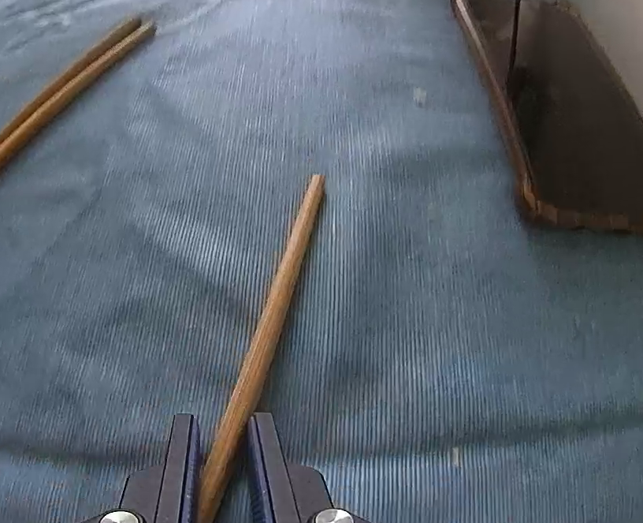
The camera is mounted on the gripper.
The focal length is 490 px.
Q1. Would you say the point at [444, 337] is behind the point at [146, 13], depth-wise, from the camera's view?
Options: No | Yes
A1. No

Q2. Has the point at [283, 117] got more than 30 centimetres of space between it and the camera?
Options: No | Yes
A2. No

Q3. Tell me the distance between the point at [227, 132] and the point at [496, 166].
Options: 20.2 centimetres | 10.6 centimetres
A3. 10.6 centimetres

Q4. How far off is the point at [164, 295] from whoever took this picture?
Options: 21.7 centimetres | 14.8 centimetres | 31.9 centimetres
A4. 14.8 centimetres

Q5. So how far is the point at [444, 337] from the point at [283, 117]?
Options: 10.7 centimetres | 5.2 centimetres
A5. 10.7 centimetres

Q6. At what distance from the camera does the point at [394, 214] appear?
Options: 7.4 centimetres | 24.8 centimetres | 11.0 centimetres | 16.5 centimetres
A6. 16.5 centimetres

